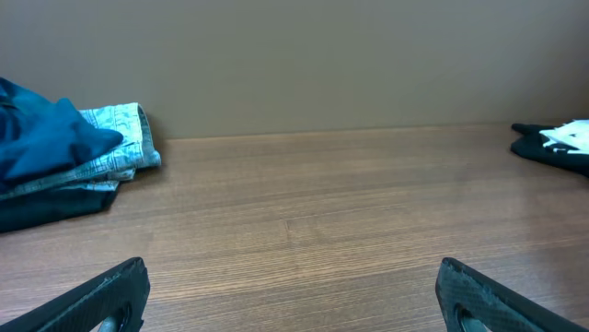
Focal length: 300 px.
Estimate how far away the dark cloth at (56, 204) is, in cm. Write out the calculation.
Actual size ≈ 4.0 cm
Edges: (53, 190), (60, 220)
Size in the image = √((60 - 53)² + (220 - 190)²) = 31 px
Depth = focal length × actual size / size in the image = 300 × 4.0 / 31 = 38.7 cm
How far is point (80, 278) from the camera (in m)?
0.30
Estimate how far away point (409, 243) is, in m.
0.36
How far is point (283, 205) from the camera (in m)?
0.41
